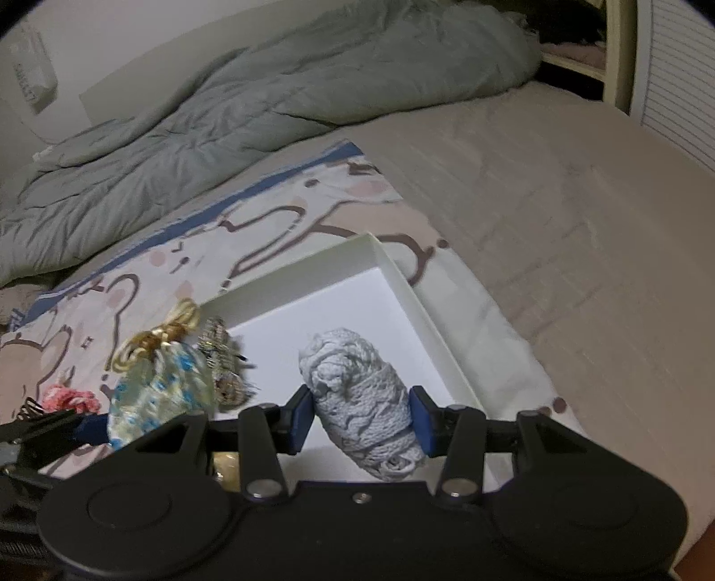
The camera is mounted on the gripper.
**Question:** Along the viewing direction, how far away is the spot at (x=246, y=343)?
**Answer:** 0.342 m or so.

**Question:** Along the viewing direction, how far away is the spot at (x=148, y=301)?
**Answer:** 0.432 m or so.

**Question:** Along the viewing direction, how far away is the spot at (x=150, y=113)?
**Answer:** 0.732 m or so.

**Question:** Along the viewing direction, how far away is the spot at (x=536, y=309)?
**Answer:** 0.317 m or so.

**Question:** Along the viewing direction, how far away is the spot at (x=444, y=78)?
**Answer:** 0.661 m or so.

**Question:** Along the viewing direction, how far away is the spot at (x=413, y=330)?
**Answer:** 0.310 m or so.

